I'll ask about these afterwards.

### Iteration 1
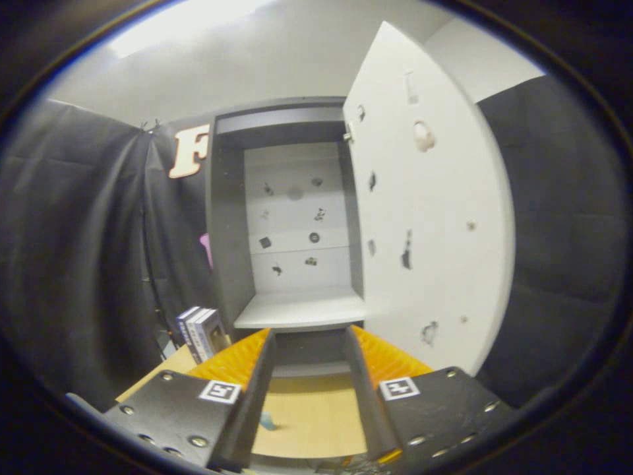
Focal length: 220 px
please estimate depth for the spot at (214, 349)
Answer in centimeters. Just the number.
25.1
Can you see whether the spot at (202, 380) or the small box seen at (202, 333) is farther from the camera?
small box seen at (202, 333)

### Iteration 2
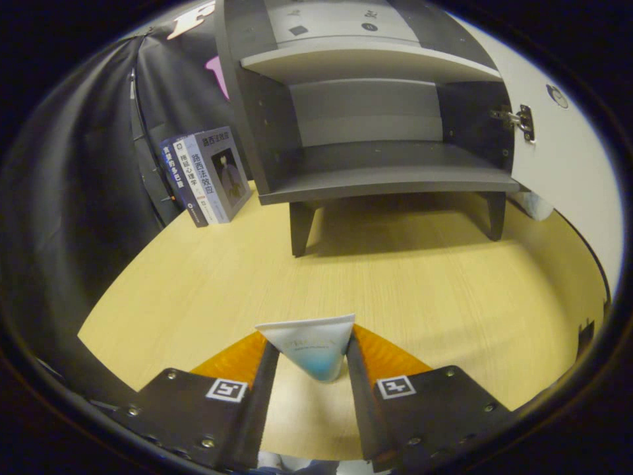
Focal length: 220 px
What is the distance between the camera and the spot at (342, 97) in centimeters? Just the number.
14.4
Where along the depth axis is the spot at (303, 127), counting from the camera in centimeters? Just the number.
16.5
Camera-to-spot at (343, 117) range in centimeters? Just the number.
15.7

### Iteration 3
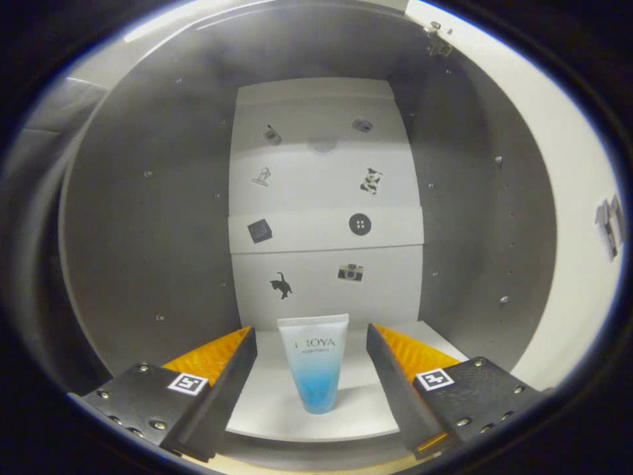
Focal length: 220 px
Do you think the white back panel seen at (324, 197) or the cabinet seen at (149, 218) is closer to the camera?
cabinet
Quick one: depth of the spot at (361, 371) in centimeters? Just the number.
22.4
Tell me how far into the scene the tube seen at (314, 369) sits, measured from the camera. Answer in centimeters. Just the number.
13.4

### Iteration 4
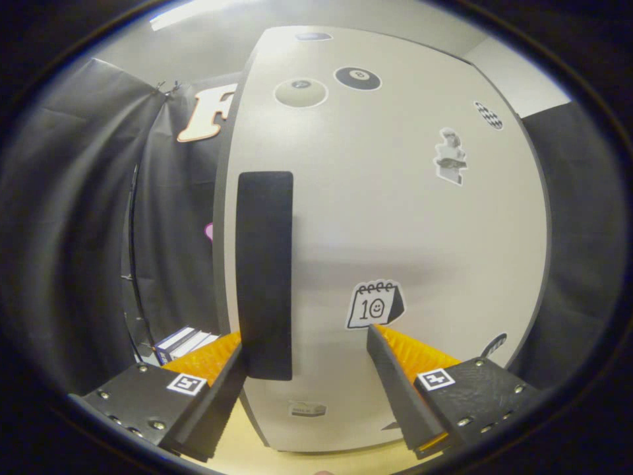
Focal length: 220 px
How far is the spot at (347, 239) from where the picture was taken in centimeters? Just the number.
14.9
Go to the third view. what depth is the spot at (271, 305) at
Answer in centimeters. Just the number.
38.5
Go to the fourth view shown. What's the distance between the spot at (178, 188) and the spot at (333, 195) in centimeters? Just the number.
74.1
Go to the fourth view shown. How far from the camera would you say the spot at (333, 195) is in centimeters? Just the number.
14.8
